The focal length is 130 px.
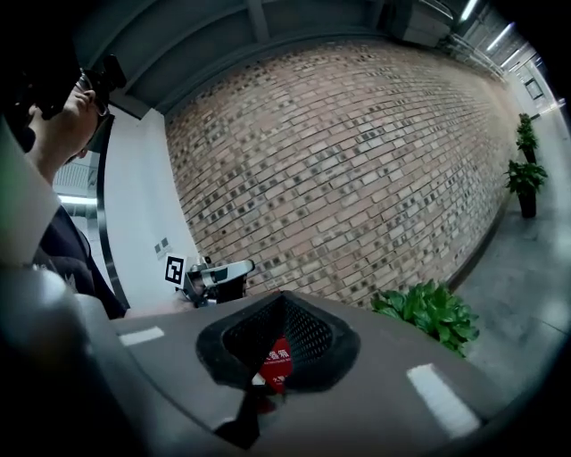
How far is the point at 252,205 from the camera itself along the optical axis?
2.609ft

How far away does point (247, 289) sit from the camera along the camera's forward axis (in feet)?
2.669

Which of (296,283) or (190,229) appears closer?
(296,283)

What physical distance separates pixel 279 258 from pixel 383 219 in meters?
0.659

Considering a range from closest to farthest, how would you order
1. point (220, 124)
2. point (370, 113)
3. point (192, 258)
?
1. point (192, 258)
2. point (370, 113)
3. point (220, 124)

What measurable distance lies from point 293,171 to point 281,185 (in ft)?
0.355

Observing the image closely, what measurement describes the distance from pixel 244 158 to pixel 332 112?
66.8cm

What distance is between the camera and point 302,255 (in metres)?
0.763

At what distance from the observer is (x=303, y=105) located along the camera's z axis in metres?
0.738

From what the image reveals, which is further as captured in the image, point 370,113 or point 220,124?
point 220,124

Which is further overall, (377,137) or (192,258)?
(377,137)

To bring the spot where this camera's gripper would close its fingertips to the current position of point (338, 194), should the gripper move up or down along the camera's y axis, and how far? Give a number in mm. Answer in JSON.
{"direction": "up", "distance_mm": 236}

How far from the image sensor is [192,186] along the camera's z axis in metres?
0.856

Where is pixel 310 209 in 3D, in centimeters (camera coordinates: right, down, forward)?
(15.0, -9.6, 75.2)

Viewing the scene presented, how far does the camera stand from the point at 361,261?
0.718m

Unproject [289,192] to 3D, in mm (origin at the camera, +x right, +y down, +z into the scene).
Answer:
(30, -195, 765)

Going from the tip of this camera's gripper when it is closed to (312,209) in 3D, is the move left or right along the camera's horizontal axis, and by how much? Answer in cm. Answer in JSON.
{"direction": "right", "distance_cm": 16.7}

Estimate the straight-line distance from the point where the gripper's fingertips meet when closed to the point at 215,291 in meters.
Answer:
0.206

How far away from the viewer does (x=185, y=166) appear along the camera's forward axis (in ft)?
2.838

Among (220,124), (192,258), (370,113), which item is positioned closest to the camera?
(192,258)

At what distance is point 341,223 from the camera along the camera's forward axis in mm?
730

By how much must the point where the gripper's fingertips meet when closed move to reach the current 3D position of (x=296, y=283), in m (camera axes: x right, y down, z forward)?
(0.081, 0.290, 0.664)

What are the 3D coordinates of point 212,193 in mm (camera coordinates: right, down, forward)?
(-479, -221, 831)

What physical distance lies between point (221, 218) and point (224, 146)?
0.500 m

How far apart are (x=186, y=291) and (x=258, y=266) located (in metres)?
0.597

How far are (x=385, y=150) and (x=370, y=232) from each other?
21.36 inches

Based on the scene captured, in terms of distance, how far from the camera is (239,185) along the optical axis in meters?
0.804
